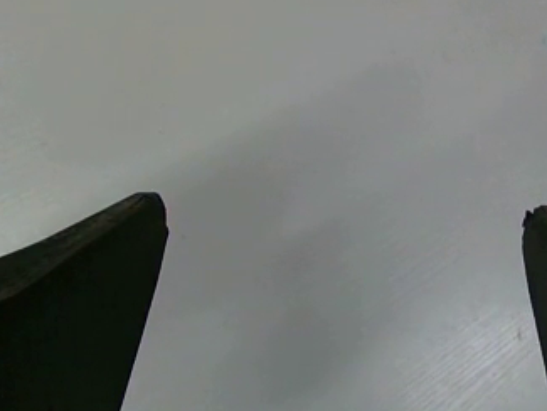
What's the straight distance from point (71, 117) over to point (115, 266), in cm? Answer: approx. 22.8 cm
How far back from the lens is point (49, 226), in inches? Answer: approx. 13.1 in
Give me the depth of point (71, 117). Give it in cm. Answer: approx. 34.0 cm
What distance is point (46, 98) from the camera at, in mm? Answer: approx. 337 mm
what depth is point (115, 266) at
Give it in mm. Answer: approx. 130 mm
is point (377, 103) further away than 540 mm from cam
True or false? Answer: false
